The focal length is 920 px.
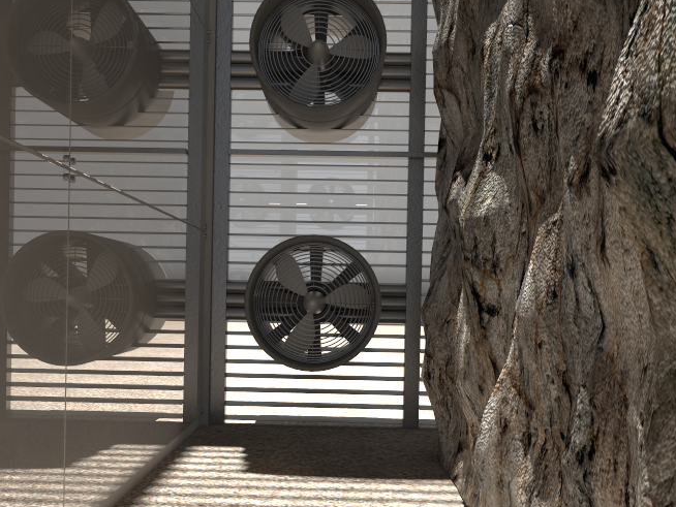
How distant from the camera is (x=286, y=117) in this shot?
11785mm

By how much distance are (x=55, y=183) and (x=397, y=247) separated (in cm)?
706

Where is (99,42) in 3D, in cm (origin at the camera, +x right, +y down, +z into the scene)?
(-171, -151, 664)

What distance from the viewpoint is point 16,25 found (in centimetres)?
493

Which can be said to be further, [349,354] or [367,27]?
[367,27]

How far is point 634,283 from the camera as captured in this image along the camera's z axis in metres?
3.54

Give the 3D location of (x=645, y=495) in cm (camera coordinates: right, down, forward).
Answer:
(103, 81, 307)

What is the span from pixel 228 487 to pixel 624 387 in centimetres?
505

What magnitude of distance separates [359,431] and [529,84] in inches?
279

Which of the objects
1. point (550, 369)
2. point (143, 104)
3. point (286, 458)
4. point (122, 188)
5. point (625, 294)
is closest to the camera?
point (625, 294)

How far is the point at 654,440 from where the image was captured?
3.09m

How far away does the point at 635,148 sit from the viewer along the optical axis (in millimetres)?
2862

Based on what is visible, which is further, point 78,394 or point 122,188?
point 122,188

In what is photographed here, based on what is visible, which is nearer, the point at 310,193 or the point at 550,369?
the point at 550,369

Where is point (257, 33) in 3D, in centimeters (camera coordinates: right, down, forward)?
(-96, -262, 1109)

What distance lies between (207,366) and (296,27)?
14.6 feet

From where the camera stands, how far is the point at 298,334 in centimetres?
1119

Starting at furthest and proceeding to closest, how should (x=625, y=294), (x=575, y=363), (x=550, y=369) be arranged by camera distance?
1. (x=550, y=369)
2. (x=575, y=363)
3. (x=625, y=294)

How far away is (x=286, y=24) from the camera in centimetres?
1138

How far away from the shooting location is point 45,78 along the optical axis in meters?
5.44

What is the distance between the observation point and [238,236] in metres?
12.2

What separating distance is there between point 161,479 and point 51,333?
127 inches

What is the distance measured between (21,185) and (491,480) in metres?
3.25
